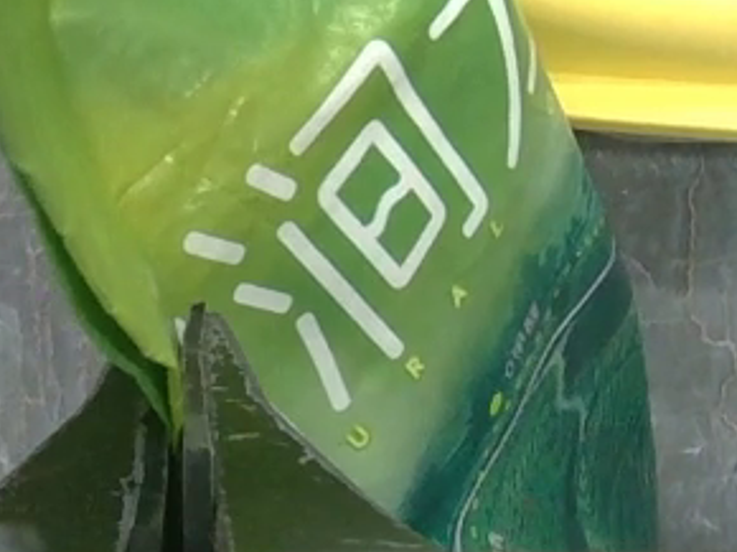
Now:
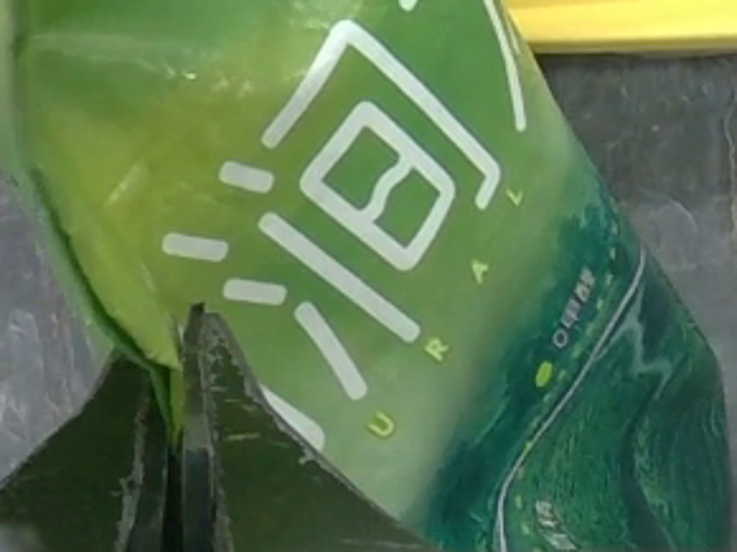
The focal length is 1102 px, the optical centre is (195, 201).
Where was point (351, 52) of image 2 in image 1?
[378, 71]
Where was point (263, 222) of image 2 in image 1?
[281, 229]
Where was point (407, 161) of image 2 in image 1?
[407, 182]
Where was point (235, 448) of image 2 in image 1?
on the gripper
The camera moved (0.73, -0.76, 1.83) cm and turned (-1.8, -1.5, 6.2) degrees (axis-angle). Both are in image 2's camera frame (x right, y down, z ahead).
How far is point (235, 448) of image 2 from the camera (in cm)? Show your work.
Match in image 1: it moves with the camera, so can't triangulate
Estimated depth ≈ 9.7 cm
